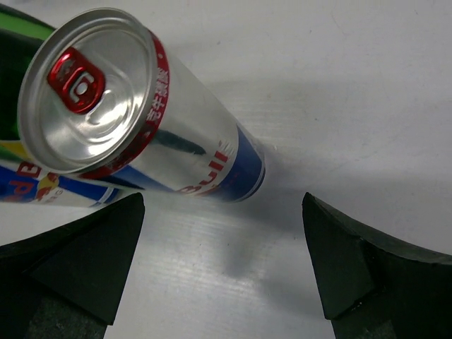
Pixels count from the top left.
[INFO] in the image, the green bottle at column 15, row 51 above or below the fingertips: above
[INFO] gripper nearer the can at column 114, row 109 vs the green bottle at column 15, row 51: the can
